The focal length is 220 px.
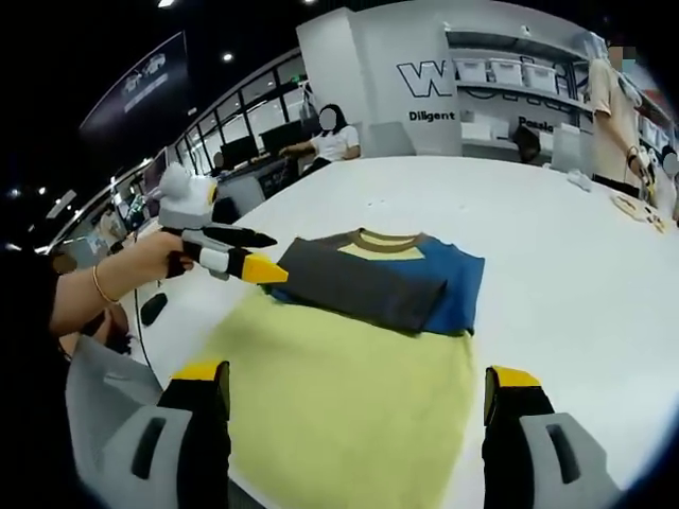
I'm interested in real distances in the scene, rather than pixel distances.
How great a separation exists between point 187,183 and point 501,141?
2.15 m

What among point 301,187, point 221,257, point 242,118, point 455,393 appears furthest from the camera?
point 242,118

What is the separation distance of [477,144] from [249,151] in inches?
108.03

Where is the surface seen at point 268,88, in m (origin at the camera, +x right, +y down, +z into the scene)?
(-1.455, -3.095, 2.806)

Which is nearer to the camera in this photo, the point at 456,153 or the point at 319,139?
the point at 319,139

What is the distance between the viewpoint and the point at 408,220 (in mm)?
452

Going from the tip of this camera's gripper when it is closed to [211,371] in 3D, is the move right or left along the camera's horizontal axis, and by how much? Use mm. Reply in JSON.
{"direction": "left", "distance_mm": 77}

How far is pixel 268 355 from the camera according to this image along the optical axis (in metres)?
0.25

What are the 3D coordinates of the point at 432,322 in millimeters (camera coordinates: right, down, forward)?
(93, 67, 242)

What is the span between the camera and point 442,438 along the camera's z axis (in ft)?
0.46

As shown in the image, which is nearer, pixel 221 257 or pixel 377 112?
pixel 221 257

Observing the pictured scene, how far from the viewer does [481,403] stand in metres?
0.15

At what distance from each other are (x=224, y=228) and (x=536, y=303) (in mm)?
433

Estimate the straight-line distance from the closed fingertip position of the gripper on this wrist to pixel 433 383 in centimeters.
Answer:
10.8

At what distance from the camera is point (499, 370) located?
8.2cm

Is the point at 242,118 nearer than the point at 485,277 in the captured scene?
No

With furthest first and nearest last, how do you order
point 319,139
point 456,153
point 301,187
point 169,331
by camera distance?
point 456,153 > point 319,139 > point 301,187 > point 169,331

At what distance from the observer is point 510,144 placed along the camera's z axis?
53.70 inches

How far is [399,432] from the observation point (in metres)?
0.16

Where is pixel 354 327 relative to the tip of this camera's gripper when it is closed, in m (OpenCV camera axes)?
(-0.008, 0.020, 0.137)

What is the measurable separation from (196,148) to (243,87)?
2402mm

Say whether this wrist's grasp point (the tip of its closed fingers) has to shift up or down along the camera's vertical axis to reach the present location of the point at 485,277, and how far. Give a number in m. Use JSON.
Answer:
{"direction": "up", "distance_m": 0.037}

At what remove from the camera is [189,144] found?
416.8 cm

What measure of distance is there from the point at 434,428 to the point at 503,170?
0.86 m

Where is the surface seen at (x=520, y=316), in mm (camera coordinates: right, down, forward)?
(208, 64, 214)

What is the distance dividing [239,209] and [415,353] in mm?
2552

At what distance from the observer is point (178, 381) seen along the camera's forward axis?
0.221 ft
